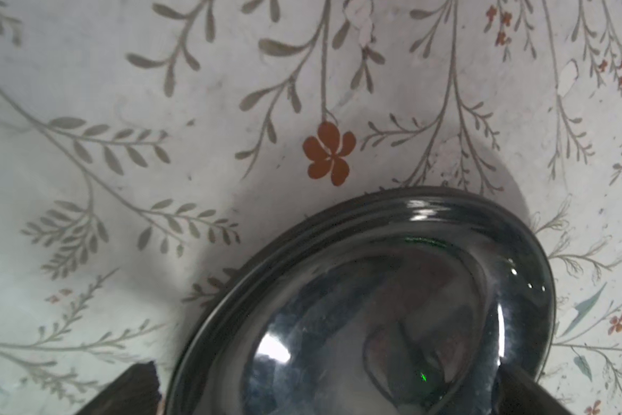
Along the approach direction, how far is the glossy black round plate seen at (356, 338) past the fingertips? 3.3 centimeters
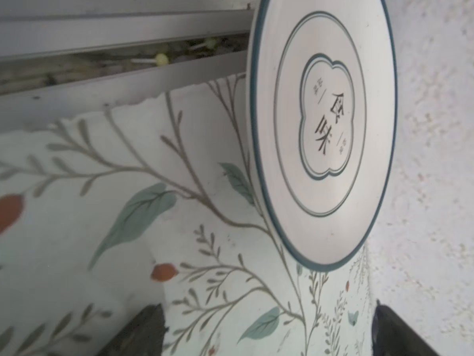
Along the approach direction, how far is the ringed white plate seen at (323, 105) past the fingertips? 10.9 centimeters
